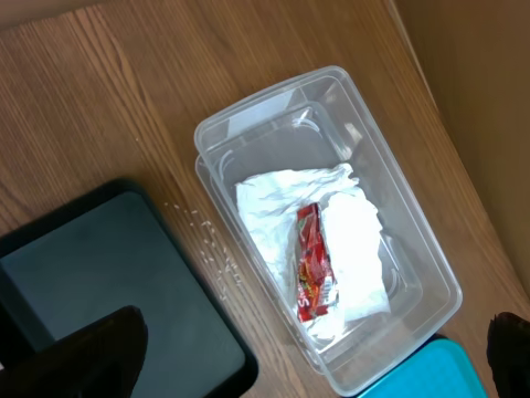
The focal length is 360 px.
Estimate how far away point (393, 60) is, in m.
0.54
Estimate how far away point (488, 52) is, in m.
0.46
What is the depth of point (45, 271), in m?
0.37
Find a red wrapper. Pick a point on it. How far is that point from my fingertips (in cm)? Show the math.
Where the fingertips would meet: pixel (316, 327), depth: about 9.5 cm
Red wrapper: pixel (316, 278), depth: about 41.3 cm
Forward = object depth - fingertip depth = 41.3 - 9.5 = 31.8 cm
Right of the fingertips: about -0.3 cm
Down from the fingertips: about 5.6 cm
Straight-line distance = sqrt(forward^2 + right^2 + down^2) = sqrt(31.8^2 + (-0.3)^2 + 5.6^2) = 32.3 cm
